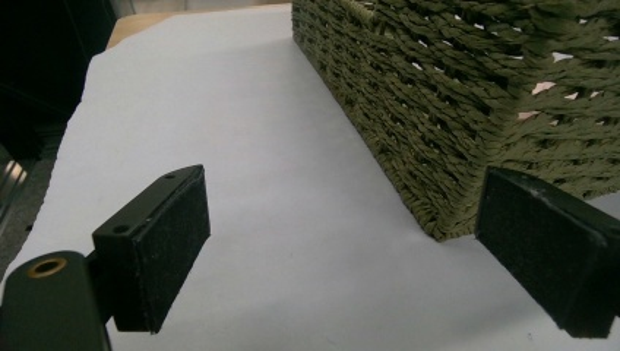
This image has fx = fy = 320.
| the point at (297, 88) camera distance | 10.7 inches |
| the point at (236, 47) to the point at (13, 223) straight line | 45.0 inches |
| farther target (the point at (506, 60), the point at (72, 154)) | the point at (72, 154) |
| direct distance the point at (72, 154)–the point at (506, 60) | 9.7 inches |
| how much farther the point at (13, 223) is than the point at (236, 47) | 26.8 inches |
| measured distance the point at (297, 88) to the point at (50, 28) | 47.2 inches |
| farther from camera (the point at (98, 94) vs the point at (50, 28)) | the point at (50, 28) |
